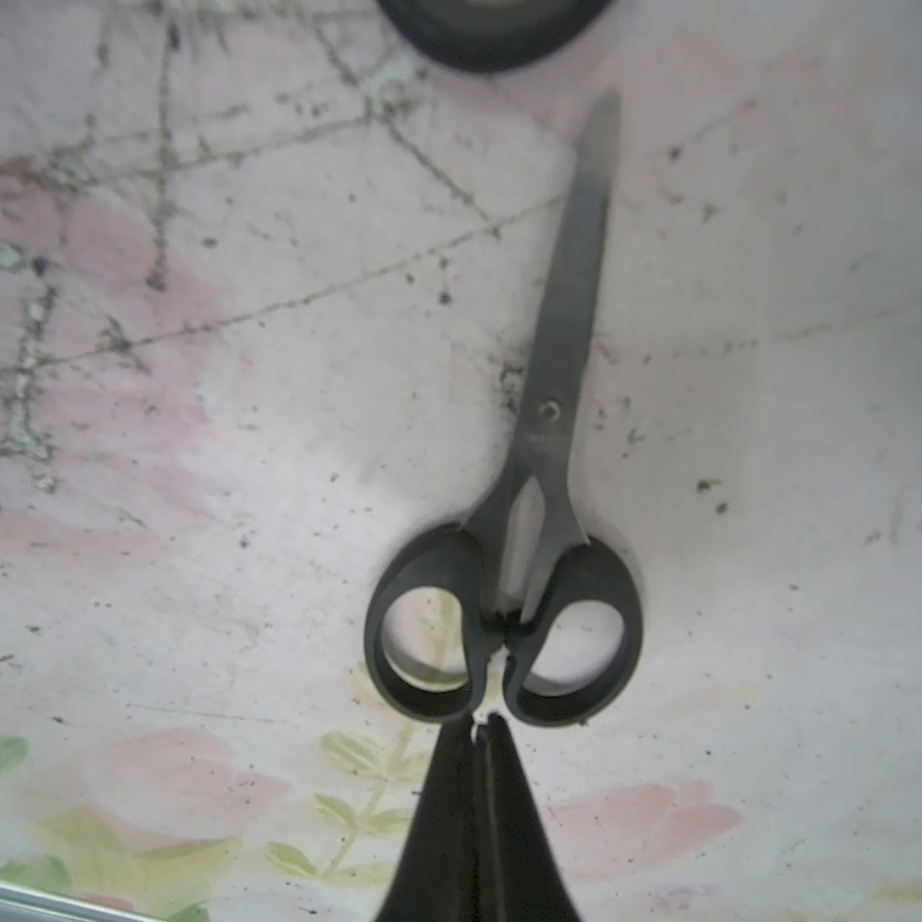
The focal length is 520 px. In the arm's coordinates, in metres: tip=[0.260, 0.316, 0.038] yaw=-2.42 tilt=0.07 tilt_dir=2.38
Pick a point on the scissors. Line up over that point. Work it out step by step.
Scissors: at (452, 558)
Spot straight below the gripper: (470, 648)
Gap right in the image ≈ -0.004 m
Gap up in the image ≈ 0.023 m
Image right, in the arm's axes = (cos(yaw), sin(yaw)) = (cos(-2.42), sin(-2.42)) = (-0.751, -0.661)
Image up, in the arm's axes = (-sin(yaw), cos(yaw)) = (0.661, -0.751)
Move = gap right × image right + gap up × image up = -0.004 × (-0.751, -0.661) + 0.023 × (0.661, -0.751) = (0.018, -0.015) m
New position = tip + move = (0.260, 0.316) + (0.018, -0.015) = (0.278, 0.301) m
Length of the move = √(0.018² + (-0.015)²) = 0.023 m
Lined up to begin with (within 0.02 m)? 0.023 ≥ 0.02, so no
